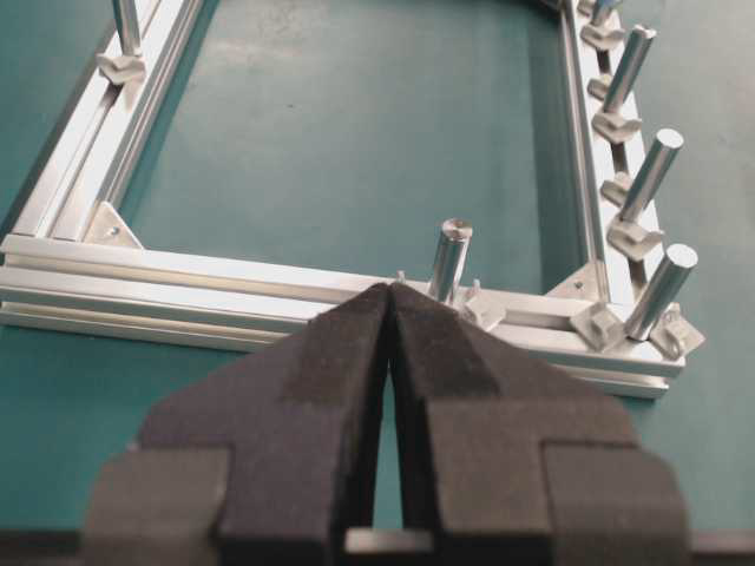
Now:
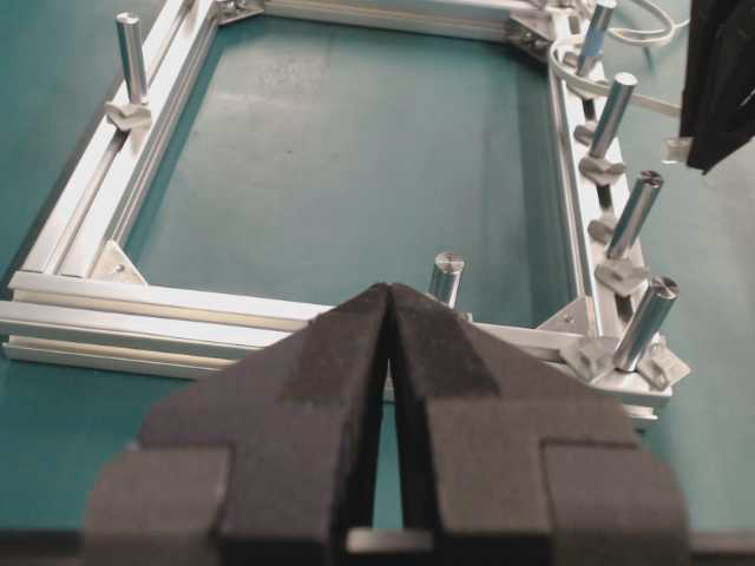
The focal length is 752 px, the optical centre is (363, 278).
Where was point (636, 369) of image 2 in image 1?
[648, 338]
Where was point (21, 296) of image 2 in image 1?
[13, 261]
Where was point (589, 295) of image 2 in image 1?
[600, 259]
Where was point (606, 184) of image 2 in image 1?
[621, 142]
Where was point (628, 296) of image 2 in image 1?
[641, 261]
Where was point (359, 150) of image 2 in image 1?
[363, 104]
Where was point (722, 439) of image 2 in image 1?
[734, 408]
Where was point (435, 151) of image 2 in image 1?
[442, 105]
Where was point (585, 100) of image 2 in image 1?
[600, 52]
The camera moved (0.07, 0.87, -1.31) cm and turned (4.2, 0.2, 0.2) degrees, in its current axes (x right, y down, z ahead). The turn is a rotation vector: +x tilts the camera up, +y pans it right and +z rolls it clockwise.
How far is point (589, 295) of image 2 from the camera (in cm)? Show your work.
In image 1: (600, 259)
Lens distortion: small
Without the rotation = (600, 259) rotated by (-4.2, -0.2, -0.2) degrees = (597, 313)
Parallax in y = 313 - 295 = 18 px
Pixels from centre = 313 - 278 = 35 px
Depth = (focal length × move down - pixels from centre × move ahead) / parallax = (752 × 0.87 - 35 × (-1.31)) / 18 = (654.24 - (-45.85)) / 18 = 700.09 / 18 = 38.9 cm
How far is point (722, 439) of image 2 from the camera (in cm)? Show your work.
In image 1: (734, 408)
Lens distortion: small
Without the rotation = (734, 408) rotated by (-4.2, -0.2, -0.2) degrees = (737, 464)
Parallax in y = 464 - 439 = 25 px
Pixels from centre = 464 - 278 = 186 px
Depth = (focal length × move down - pixels from centre × move ahead) / parallax = (752 × 0.87 - 186 × (-1.31)) / 25 = (654.24 - (-243.66)) / 25 = 897.9 / 25 = 35.9 cm
